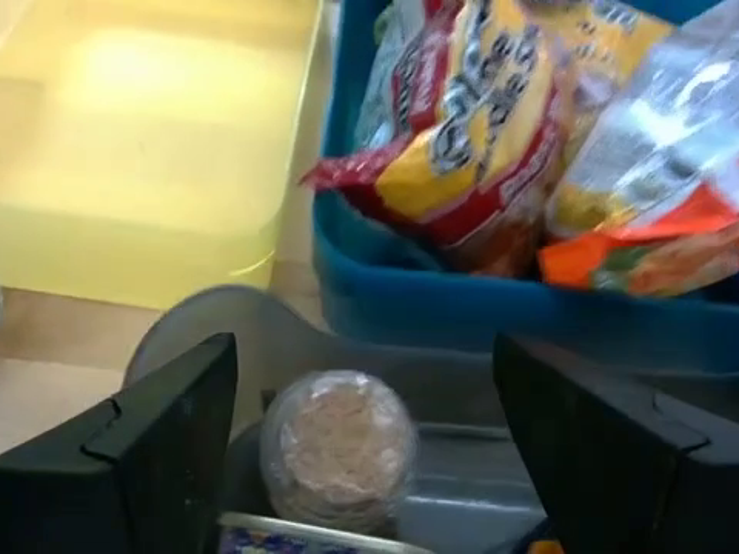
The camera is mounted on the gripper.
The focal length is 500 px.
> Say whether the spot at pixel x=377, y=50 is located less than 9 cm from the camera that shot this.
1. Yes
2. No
2.
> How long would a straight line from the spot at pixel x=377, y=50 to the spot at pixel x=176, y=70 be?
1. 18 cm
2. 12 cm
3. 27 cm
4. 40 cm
2.
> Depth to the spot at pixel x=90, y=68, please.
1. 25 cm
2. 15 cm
1.
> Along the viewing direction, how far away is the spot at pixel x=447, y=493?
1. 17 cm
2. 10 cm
1.
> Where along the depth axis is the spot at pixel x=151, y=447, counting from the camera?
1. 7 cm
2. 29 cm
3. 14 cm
1.
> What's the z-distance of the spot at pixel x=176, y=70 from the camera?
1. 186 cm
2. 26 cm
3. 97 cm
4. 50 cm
2.
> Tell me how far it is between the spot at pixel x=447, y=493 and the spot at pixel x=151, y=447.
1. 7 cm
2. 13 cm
2.
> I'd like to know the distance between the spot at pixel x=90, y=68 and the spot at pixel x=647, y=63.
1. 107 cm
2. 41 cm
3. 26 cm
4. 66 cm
3.
